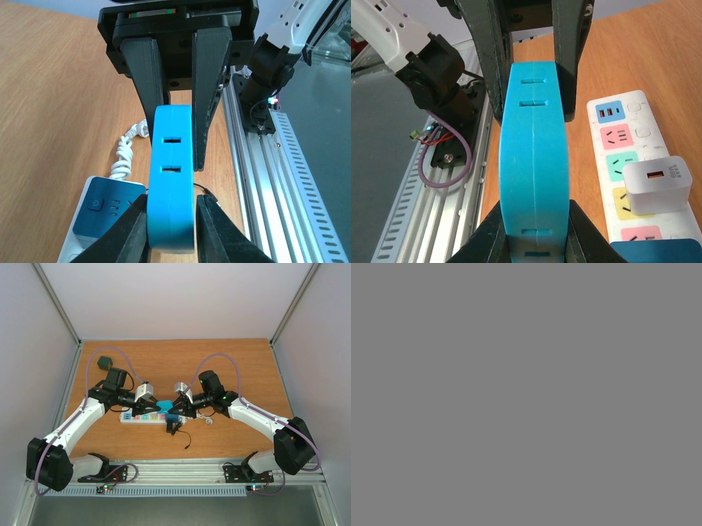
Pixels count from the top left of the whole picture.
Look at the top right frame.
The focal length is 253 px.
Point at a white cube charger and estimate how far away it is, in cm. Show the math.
Position in the image: (655, 186)
Endpoints: (627, 192), (692, 180)
Span in pixels = √((692 − 627)² + (192 − 180)²) = 66 px
Physical span ≈ 4.9 cm
Depth = focal length × physical span ÷ span in pixels = 253 × 4.9 ÷ 66 = 18.8 cm
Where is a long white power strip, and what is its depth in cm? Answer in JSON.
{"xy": [642, 131], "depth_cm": 29.5}
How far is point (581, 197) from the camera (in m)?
0.299
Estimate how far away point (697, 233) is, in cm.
21.4
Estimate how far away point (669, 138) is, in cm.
31.2
